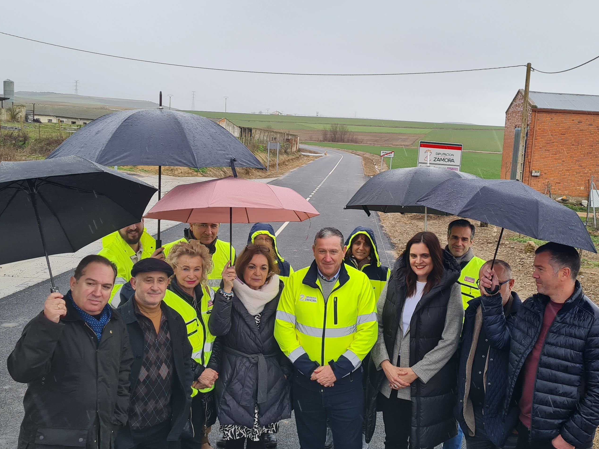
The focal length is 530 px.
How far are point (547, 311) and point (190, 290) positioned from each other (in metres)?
2.18

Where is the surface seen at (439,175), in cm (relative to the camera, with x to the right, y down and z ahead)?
(110, -39, 409)

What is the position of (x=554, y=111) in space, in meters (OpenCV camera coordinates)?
(12.53, -5.57, 25.10)

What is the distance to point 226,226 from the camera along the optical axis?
16.1 meters

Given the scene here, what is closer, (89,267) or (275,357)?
(89,267)

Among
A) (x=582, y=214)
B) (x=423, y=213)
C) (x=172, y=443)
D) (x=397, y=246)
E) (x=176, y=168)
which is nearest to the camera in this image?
(x=172, y=443)

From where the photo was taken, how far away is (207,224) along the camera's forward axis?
4768 millimetres

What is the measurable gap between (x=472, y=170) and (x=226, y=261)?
45298 mm

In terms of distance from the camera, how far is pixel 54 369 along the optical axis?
269cm

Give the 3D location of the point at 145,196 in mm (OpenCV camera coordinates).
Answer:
(-979, -177, 3507)

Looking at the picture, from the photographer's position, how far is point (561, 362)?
8.80 feet

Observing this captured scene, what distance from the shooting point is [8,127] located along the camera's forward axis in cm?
4862

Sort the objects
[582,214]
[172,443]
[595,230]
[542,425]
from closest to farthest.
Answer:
[542,425] < [172,443] < [595,230] < [582,214]

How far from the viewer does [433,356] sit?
3.25 metres

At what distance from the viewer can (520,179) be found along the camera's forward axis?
2338cm

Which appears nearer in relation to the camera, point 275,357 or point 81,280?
point 81,280

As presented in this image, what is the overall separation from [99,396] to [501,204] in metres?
2.32

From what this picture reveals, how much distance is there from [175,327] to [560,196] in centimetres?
2616

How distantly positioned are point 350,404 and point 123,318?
57.8 inches

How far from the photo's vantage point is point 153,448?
3217mm

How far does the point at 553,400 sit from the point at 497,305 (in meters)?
0.57

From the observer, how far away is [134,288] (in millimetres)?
3114

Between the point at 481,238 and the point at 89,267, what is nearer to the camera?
the point at 89,267
